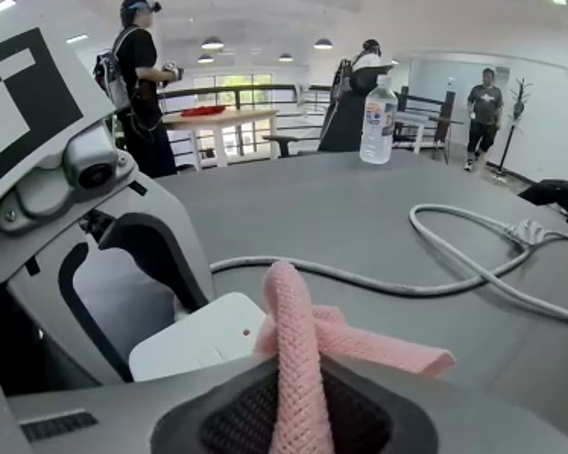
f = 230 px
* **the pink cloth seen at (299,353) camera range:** 3.3 inches
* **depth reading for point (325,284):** 7.7 inches
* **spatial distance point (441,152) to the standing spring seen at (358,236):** not in frame
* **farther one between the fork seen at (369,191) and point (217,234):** no fork in view
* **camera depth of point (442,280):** 7.5 inches
